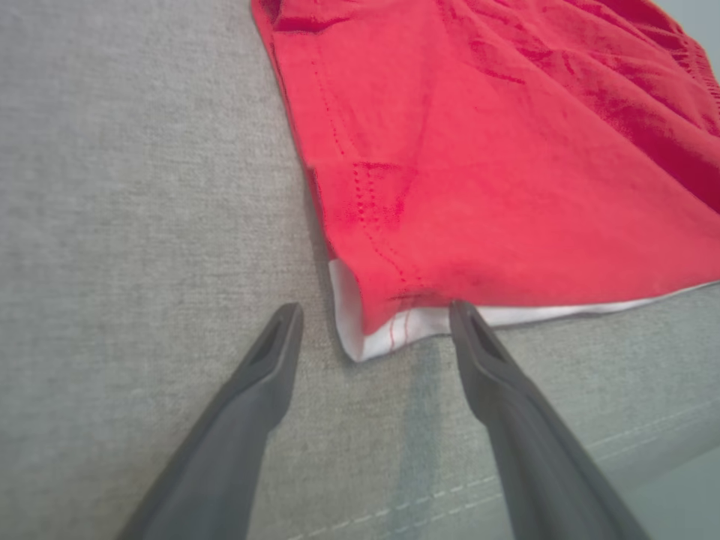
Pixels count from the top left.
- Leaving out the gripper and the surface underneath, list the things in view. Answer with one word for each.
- Garment
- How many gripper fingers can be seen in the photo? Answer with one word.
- Two
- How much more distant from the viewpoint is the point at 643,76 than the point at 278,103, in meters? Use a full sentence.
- In this image, the point at 643,76 is behind the point at 278,103 by roughly 0.066 metres.
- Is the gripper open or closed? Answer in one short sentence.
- The gripper is open.
